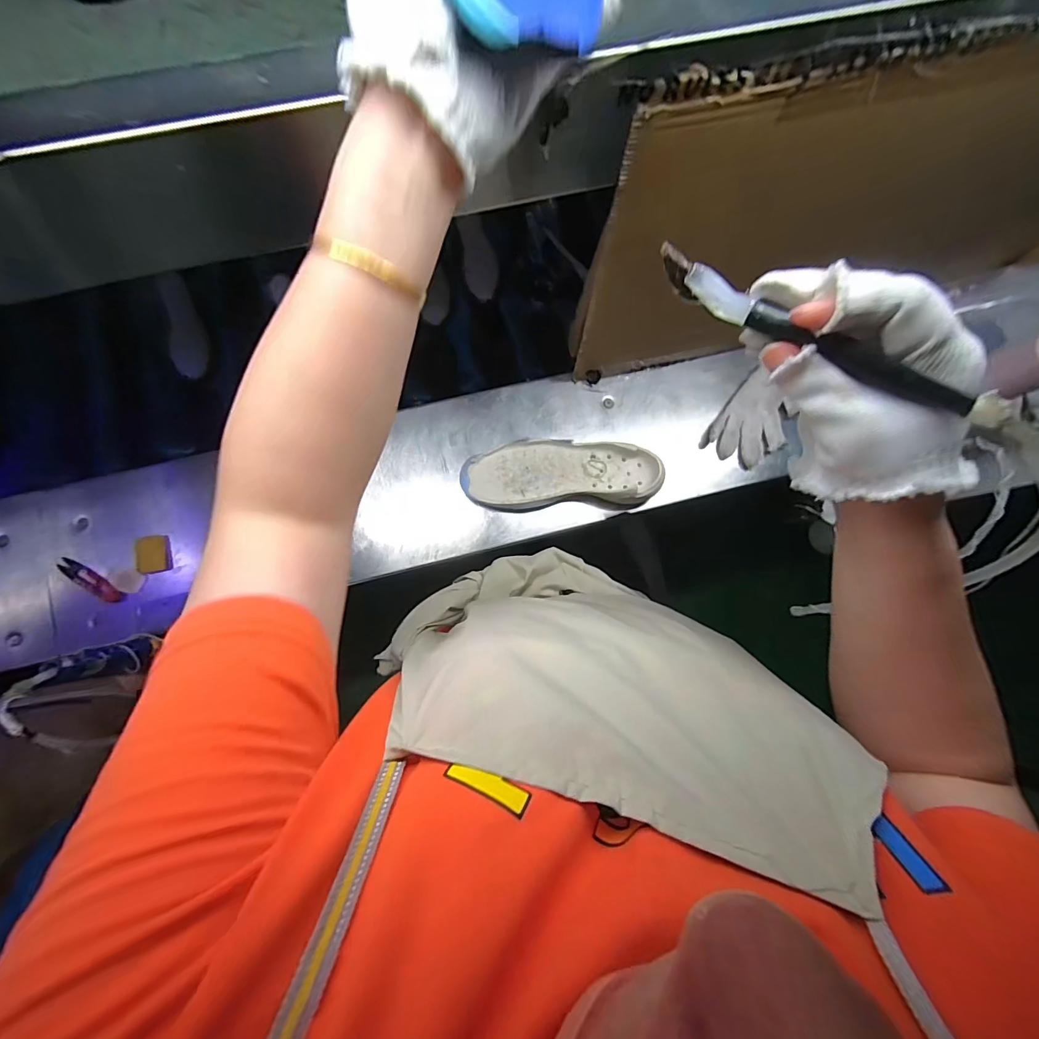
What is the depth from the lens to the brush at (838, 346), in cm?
21.2
